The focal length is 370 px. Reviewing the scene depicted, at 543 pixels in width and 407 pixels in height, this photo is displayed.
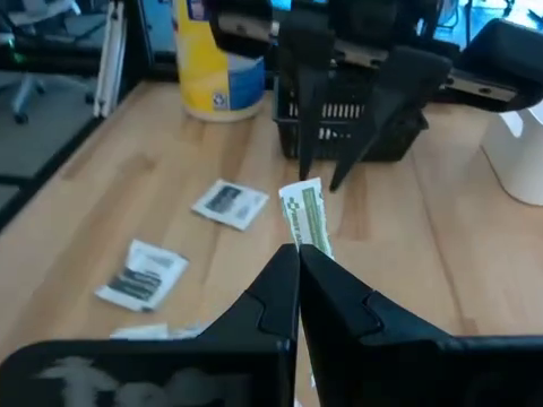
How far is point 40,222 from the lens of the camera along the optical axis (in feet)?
1.05

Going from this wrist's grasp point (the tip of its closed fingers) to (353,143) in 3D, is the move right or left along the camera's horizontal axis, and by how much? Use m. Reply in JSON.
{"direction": "right", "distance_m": 0.031}

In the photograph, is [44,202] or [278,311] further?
[44,202]

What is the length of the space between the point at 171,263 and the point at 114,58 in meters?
0.34

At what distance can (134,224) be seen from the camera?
32.4 cm

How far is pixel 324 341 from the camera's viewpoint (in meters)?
0.08

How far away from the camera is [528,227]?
331mm

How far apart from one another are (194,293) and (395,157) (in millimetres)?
254

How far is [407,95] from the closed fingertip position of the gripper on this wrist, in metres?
0.12

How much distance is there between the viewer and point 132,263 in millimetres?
288

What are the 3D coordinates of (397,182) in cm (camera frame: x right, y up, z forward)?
(12.9, 2.1, 37.6)

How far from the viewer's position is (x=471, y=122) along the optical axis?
476 millimetres

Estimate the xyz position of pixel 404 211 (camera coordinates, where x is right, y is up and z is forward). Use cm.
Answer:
(12.4, -0.8, 34.4)

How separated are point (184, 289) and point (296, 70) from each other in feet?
0.57

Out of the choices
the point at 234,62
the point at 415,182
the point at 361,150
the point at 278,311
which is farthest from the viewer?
the point at 234,62

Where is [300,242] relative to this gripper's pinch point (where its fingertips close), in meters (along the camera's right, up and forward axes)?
(-0.001, 0.006, 0.006)

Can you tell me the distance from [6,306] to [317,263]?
0.27 meters

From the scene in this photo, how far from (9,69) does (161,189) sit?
41.9cm

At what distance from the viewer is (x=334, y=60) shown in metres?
0.20

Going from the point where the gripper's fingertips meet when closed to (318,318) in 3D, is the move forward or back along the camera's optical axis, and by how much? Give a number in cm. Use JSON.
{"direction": "back", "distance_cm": 2.7}

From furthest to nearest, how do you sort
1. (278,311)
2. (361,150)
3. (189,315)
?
(189,315) > (361,150) > (278,311)

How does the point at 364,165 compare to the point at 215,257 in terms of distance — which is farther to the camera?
the point at 364,165

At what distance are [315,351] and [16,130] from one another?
235.9 cm

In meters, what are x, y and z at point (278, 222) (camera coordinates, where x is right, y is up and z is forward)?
(0.007, -0.017, 0.330)

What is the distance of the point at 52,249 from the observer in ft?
0.98

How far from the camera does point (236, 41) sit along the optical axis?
0.23 metres
